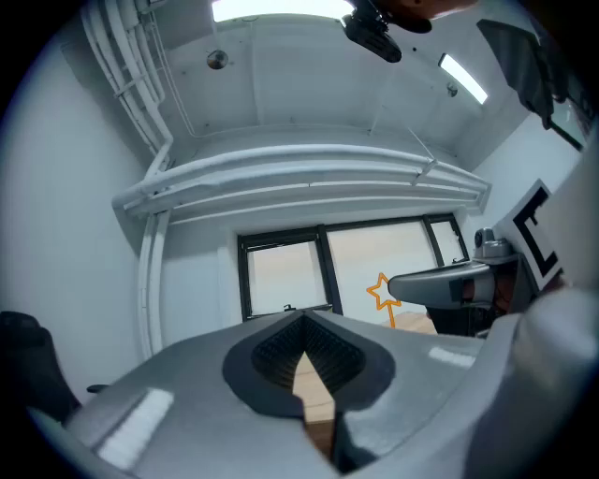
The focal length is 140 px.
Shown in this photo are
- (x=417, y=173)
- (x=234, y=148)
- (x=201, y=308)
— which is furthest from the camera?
(x=234, y=148)

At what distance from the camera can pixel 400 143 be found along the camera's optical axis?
1.718m

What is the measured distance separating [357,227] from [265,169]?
115.4 cm

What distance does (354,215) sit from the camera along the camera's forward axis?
140.3 centimetres

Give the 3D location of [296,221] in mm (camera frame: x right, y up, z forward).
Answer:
(-41, 179, 1333)

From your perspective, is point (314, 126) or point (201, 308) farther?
point (314, 126)

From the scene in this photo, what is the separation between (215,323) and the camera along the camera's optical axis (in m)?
0.928

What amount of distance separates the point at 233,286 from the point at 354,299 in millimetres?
1148

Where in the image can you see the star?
(381, 290)

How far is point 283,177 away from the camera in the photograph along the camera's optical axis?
101.3 centimetres

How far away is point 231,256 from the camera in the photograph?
3.880 feet

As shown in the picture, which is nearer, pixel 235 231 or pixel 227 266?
pixel 227 266

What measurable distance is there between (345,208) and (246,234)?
1044 mm

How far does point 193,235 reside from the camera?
115.2cm

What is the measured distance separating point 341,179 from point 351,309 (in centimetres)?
122.7

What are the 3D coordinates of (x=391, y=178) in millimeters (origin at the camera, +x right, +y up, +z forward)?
(890, 605, 1177)

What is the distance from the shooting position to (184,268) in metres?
1.048

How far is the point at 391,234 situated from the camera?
1588 millimetres
